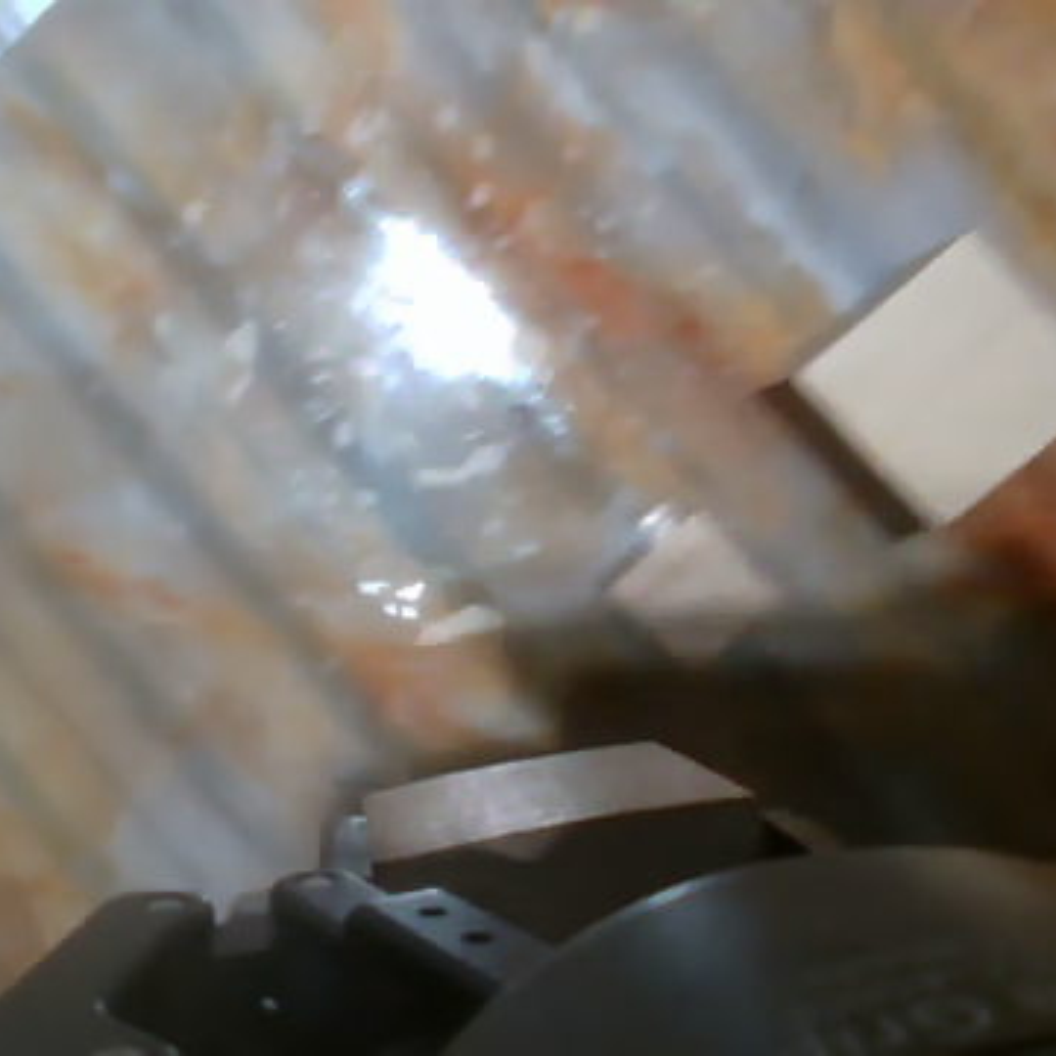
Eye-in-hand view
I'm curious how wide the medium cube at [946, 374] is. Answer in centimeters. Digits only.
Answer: 5.0
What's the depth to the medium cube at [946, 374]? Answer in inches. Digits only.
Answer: 12.0
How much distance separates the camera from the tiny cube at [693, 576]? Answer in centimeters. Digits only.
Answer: 32.7
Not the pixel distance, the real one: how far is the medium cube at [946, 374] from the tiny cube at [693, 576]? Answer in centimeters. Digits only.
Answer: 7.3
